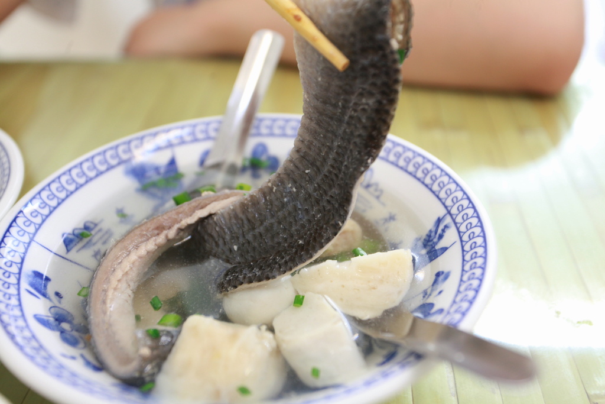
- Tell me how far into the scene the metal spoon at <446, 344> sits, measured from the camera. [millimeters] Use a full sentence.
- Seen from the camera, the metal spoon at <446, 344> lies at a depth of 217 mm.
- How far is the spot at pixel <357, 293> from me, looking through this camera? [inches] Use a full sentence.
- The spot at pixel <357, 293> appears at a camera distance of 10.9 in.
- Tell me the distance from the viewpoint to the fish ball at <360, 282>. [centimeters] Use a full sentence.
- In this image, the depth of the fish ball at <360, 282> is roughly 28.1 cm.
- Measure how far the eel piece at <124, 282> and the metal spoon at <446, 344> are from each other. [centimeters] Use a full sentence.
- A straight line from the eel piece at <124, 282> to the metal spoon at <446, 344> would be 15.1 cm long.
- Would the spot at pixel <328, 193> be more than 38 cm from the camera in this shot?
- no
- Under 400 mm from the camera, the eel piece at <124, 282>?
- yes
